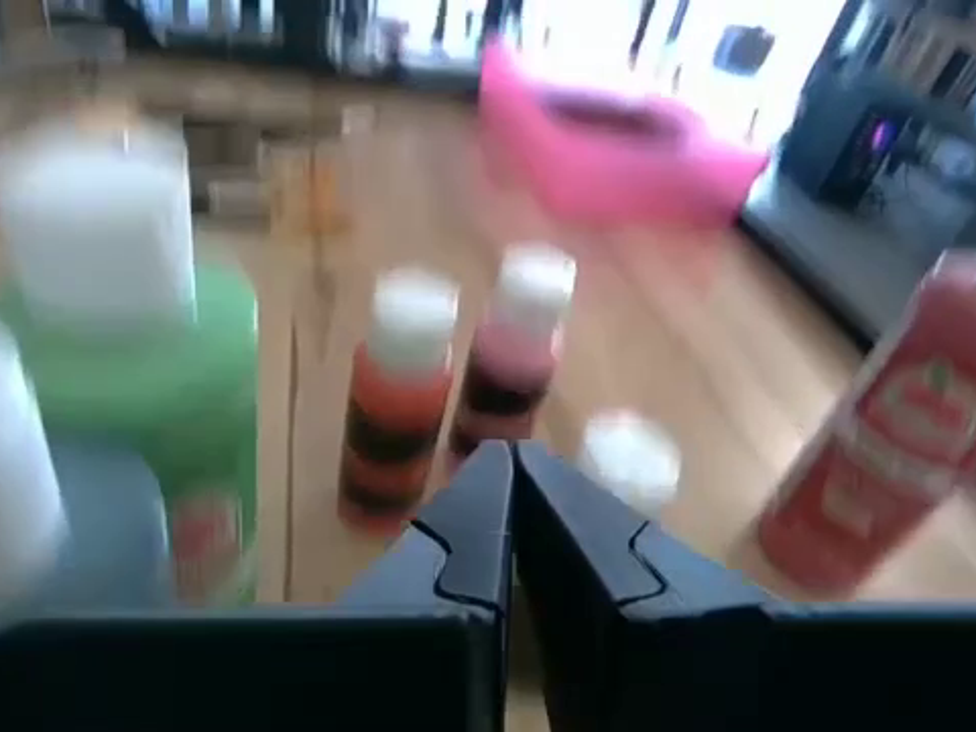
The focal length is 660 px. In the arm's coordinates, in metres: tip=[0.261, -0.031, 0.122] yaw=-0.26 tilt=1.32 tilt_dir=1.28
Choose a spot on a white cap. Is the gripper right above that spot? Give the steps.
White cap: at (631, 458)
Going straight down, the gripper lands: below the image
Error right in the image ≈ 0.037 m
Error up in the image ≈ 0.043 m
Image right, in the arm's axes = (cos(yaw), sin(yaw)) = (cos(-0.26), sin(-0.26)) = (0.966, -0.257)
Image up, in the arm's axes = (-sin(yaw), cos(yaw)) = (0.257, 0.966)
Move = error right × image right + error up × image up = 0.037 × (0.966, -0.257) + 0.043 × (0.257, 0.966) = (0.047, 0.032) m
New position = tip + move = (0.261, -0.031) + (0.047, 0.032) = (0.308, 0.001) m
Length of the move = √(0.047² + 0.032²) = 0.057 m
Lined up (within 0.02 m)? 0.057 ≥ 0.02, so no
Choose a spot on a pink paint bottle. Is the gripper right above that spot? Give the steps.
Pink paint bottle: at (513, 358)
Going straight down, the gripper lands: below the image
Error right in the image ≈ 0.016 m
Error up in the image ≈ 0.116 m
Image right, in the arm's axes = (cos(yaw), sin(yaw)) = (cos(-0.26), sin(-0.26)) = (0.966, -0.257)
Image up, in the arm's axes = (-sin(yaw), cos(yaw)) = (0.257, 0.966)
Move = error right × image right + error up × image up = 0.016 × (0.966, -0.257) + 0.116 × (0.257, 0.966) = (0.045, 0.108) m
New position = tip + move = (0.261, -0.031) + (0.045, 0.108) = (0.306, 0.077) m
Length of the move = √(0.045² + 0.108²) = 0.117 m
Lined up (within 0.02 m)? 0.117 ≥ 0.02, so no
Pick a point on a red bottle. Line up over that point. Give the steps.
Red bottle: at (399, 387)
Going straight down, the gripper lands: below the image
Error right in the image ≈ -0.023 m
Error up in the image ≈ 0.086 m
Image right, in the arm's axes = (cos(yaw), sin(yaw)) = (cos(-0.26), sin(-0.26)) = (0.966, -0.257)
Image up, in the arm's axes = (-sin(yaw), cos(yaw)) = (0.257, 0.966)
Move = error right × image right + error up × image up = -0.023 × (0.966, -0.257) + 0.086 × (0.257, 0.966) = (0.000, 0.089) m
New position = tip + move = (0.261, -0.031) + (0.000, 0.089) = (0.261, 0.058) m
Length of the move = √(0.000² + 0.089²) = 0.089 m
Already lined up (within 0.02 m)? 0.089 ≥ 0.02, so no
